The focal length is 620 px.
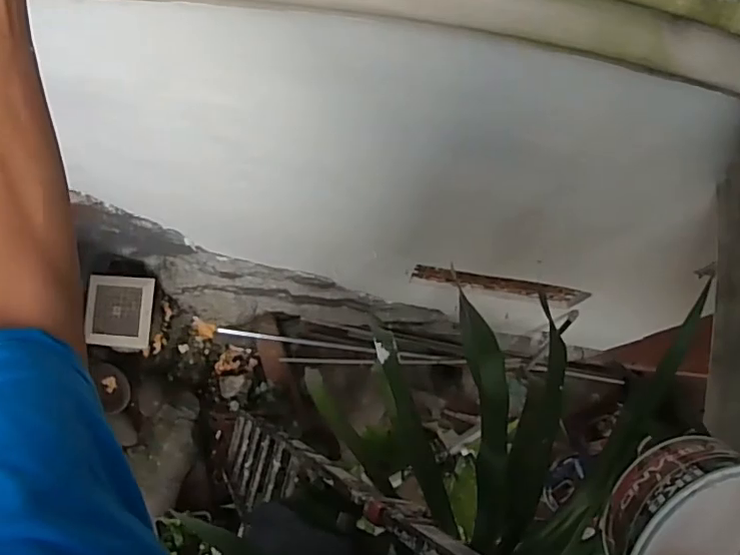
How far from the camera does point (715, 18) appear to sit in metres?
0.520

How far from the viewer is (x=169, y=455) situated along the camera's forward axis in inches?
111.05

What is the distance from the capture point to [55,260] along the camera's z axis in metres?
0.330

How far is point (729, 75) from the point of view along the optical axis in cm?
62.8

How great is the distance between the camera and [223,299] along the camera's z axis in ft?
8.887
